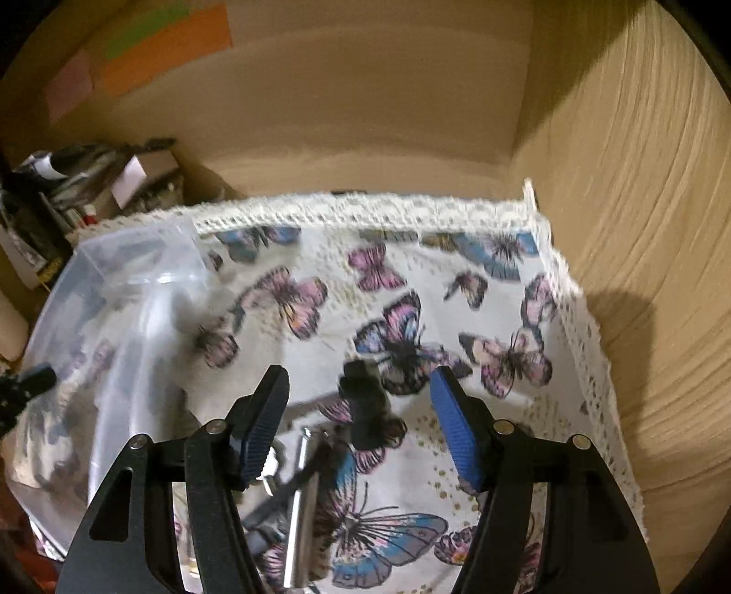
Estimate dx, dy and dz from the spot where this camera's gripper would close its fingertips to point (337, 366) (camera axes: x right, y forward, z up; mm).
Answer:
(-15, 55, -6)

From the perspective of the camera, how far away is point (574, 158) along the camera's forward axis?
15.1 centimetres

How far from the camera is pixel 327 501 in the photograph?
131 mm

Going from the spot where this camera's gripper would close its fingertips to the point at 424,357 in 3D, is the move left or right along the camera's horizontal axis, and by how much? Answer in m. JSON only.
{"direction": "right", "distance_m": 0.043}

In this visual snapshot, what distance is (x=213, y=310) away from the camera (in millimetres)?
212

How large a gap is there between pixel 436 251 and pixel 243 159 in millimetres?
255

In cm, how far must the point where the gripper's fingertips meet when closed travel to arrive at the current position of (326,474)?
6.7

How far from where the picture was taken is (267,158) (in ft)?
0.977

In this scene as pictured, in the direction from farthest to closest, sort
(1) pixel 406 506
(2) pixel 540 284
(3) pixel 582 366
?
(2) pixel 540 284
(3) pixel 582 366
(1) pixel 406 506

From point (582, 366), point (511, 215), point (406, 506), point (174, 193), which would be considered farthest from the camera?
point (174, 193)

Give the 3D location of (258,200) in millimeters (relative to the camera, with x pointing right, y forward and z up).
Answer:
(-102, 262, 104)

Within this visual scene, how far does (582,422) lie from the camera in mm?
137

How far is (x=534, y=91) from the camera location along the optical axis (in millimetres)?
180

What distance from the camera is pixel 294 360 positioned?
18.8 cm

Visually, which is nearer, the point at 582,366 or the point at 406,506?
the point at 406,506

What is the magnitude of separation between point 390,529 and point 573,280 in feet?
0.685

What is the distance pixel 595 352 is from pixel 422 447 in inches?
5.30

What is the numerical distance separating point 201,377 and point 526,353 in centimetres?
23.9

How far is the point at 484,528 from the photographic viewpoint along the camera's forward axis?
0.041 m

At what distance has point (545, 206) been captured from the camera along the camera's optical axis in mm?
209

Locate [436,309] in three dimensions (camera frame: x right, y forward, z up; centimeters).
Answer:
(5.8, 20.7, -0.4)

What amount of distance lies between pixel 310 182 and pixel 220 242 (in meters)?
0.137

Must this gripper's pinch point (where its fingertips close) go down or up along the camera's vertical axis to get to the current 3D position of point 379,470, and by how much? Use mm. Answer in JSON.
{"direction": "down", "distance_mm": 60}

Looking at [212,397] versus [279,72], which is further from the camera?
[279,72]

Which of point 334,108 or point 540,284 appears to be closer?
point 540,284

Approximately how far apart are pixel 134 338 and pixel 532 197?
0.344m

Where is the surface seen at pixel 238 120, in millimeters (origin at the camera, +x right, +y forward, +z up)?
(-138, 255, 211)
